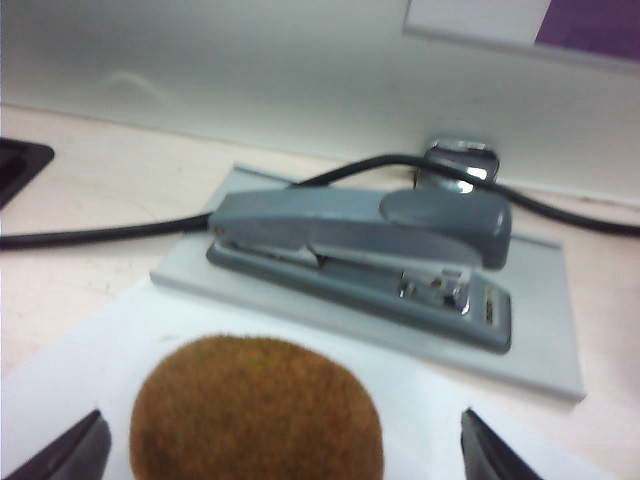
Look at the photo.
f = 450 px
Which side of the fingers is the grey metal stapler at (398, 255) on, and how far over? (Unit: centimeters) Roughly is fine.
4 cm right.
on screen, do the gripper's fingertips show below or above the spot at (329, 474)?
Above.
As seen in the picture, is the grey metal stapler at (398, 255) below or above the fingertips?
Above.
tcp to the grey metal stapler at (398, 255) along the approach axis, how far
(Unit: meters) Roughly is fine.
0.08 m.
